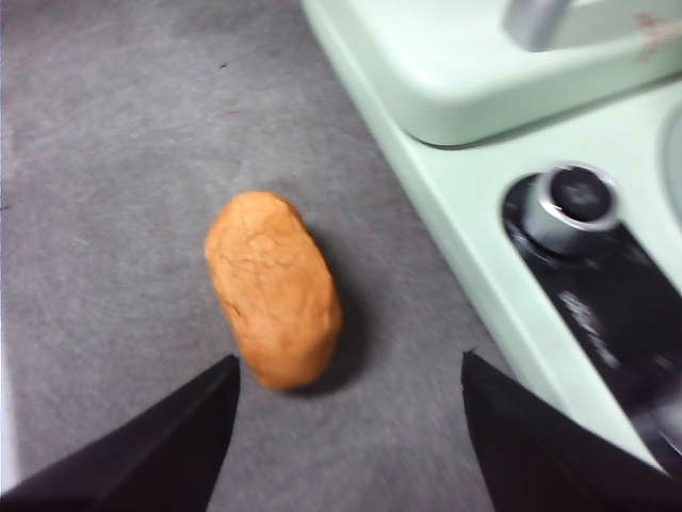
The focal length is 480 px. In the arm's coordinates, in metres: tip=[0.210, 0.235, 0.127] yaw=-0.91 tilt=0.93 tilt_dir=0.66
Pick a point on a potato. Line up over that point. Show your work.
Potato: at (274, 288)
Where the gripper would land: (347, 449)
Error right in the picture ≈ -0.031 m
Error up in the picture ≈ 0.052 m
Picture right, in the arm's axes = (cos(yaw), sin(yaw)) = (cos(-0.91), sin(-0.91)) = (0.614, -0.790)
Picture up, in the arm's axes = (-sin(yaw), cos(yaw)) = (0.790, 0.614)
Move = error right * picture right + error up * picture up = -0.031 * (0.614, -0.790) + 0.052 * (0.790, 0.614) = (0.022, 0.056) m
Target = tip + move = (0.210, 0.235) + (0.022, 0.056) = (0.232, 0.291) m
Length of the move = sqrt(0.022^2 + 0.056^2) = 0.060 m
Lined up already (within 0.02 m)? 0.060 >= 0.02, so no
